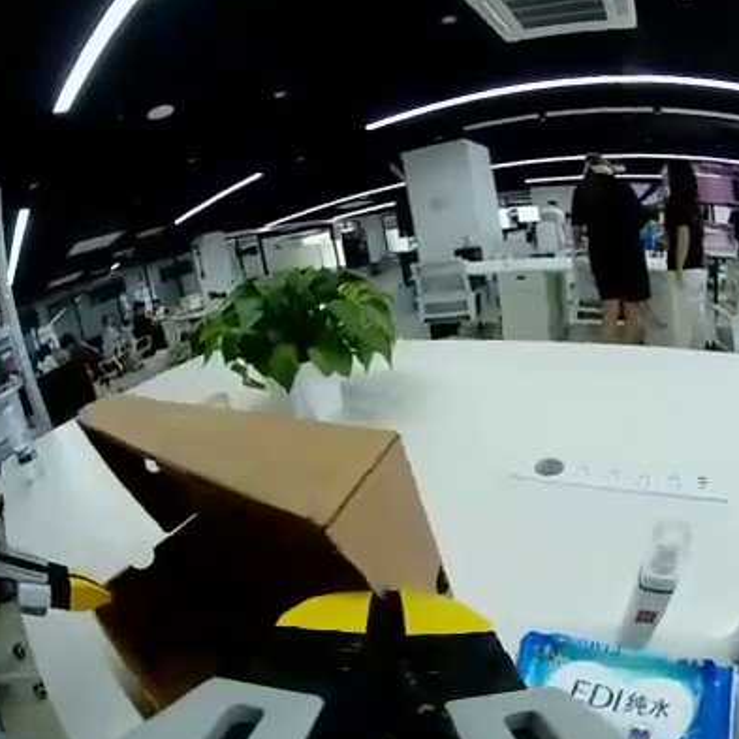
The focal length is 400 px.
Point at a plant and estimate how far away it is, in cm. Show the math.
Location: (326, 318)
Edges: (280, 271), (302, 361)
Apparent span = sqrt((302 - 280)^2 + (361 - 271)^2) = 93 px
Actual span ≈ 15.9 cm
Depth = focal length * actual span / apparent span = 400 * 15.9 / 93 = 68.4 cm
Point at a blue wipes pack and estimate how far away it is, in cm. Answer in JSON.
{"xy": [619, 689], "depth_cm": 17.7}
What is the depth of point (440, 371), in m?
0.92
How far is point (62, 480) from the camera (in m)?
0.70
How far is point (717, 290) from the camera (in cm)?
231.9
